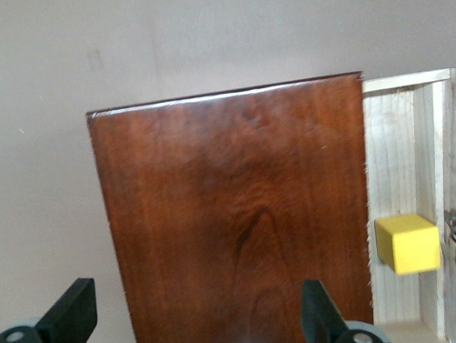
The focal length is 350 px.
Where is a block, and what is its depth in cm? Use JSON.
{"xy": [407, 243], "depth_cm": 38.4}
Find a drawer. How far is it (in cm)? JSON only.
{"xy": [409, 153], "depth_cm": 40.9}
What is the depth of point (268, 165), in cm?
33.2
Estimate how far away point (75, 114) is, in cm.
54.9
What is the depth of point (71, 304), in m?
0.130
